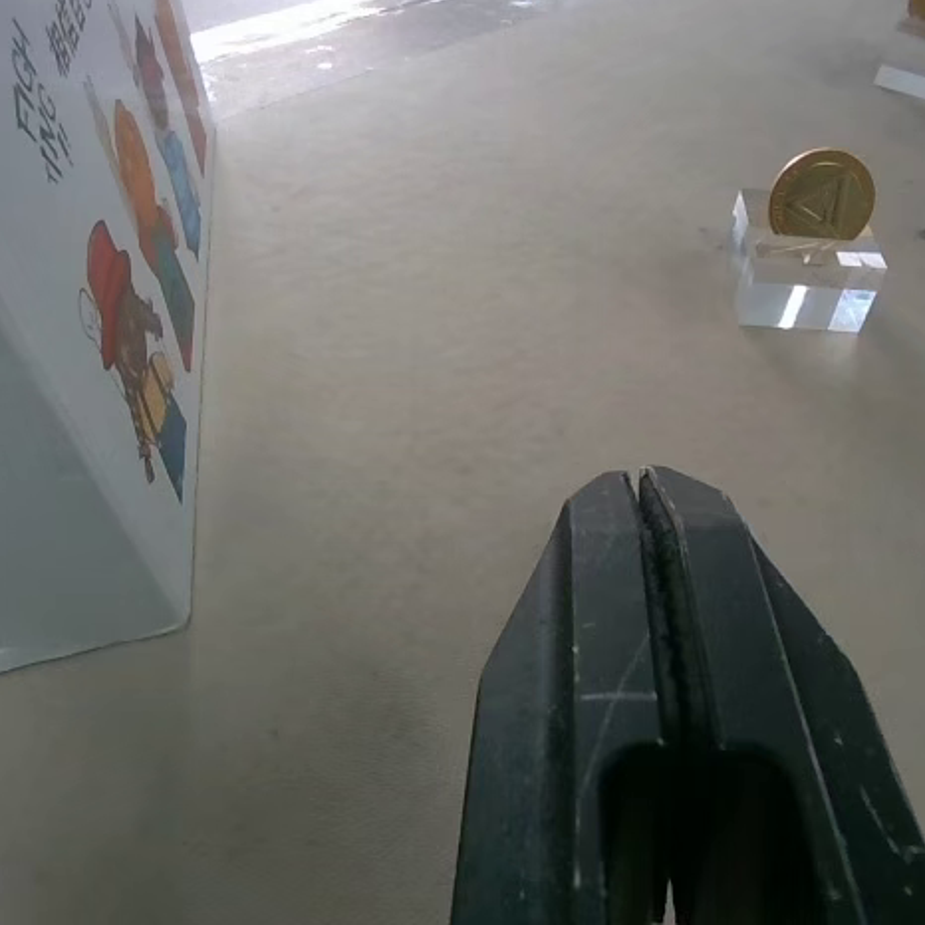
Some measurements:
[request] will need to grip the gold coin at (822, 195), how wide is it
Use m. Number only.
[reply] 0.026
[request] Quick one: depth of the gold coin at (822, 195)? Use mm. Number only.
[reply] 197
